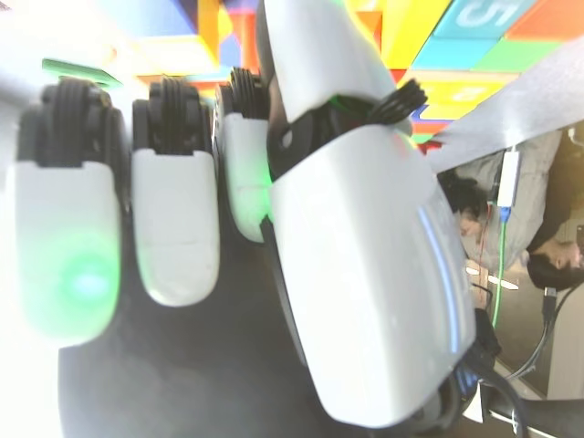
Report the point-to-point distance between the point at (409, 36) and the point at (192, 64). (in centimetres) 10.8 centimetres.
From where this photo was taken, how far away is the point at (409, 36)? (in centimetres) 12.8 centimetres.
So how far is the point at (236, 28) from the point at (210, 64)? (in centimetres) 3.7 centimetres.
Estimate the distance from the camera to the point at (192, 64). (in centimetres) 14.9 centimetres.
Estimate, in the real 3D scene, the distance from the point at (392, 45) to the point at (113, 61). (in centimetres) 14.2 centimetres.
